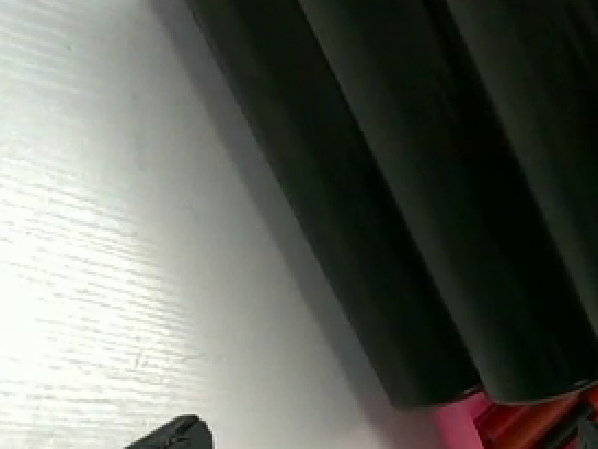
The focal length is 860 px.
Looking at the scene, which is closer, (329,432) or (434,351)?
(434,351)

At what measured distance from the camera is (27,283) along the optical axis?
303mm

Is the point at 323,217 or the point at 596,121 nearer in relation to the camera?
the point at 596,121

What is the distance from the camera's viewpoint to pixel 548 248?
0.840 ft

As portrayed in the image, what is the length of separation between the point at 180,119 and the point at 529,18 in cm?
16.1

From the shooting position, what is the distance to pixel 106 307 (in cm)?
31.4

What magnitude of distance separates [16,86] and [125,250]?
66 millimetres

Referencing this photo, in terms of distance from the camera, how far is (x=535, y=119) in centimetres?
22.9

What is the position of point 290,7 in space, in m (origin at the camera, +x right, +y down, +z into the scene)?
(-0.002, -0.071, 0.299)

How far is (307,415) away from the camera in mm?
343

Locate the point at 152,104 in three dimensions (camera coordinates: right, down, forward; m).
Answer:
(-0.053, -0.044, 0.340)

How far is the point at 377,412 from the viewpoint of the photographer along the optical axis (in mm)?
359

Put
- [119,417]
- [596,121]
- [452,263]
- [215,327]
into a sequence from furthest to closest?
[215,327], [119,417], [452,263], [596,121]

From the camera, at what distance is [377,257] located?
1.021 ft

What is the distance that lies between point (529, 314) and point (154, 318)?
137 millimetres

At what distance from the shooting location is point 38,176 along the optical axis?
0.31 m

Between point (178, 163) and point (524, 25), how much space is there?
0.16 m

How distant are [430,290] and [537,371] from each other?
5.1cm

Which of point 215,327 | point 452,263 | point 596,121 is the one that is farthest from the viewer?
point 215,327

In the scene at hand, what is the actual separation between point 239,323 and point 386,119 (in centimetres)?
10.7

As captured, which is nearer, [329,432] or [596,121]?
[596,121]

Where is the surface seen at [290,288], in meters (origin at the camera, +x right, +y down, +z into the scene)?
(-0.003, 0.026, 0.352)

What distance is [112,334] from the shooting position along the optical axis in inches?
12.33
